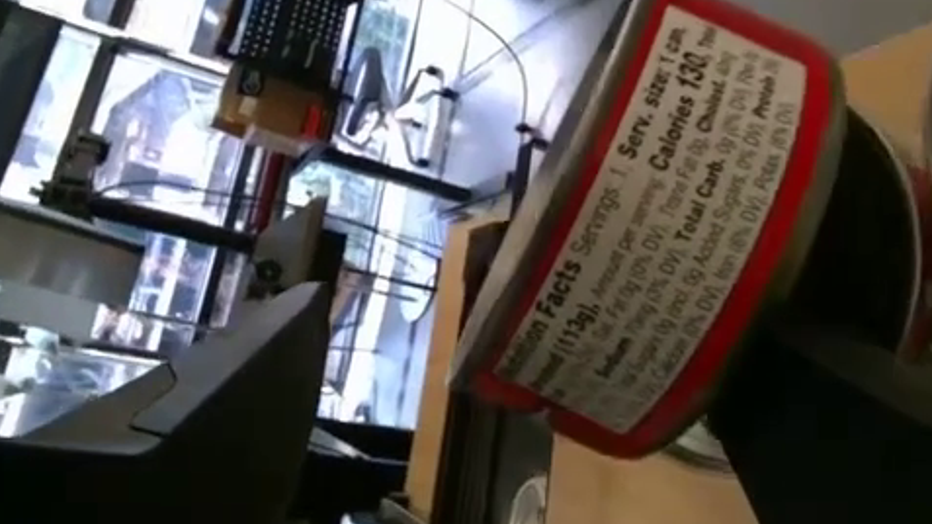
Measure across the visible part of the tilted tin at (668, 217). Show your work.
Real size ≈ 6.6 cm
Edge pixels: (566, 437), (761, 19)
Apparent size = sqrt((761 - 566)^2 + (437 - 19)^2) = 461 px
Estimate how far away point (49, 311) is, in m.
2.734
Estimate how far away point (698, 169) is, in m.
0.079
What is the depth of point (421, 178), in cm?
271.5
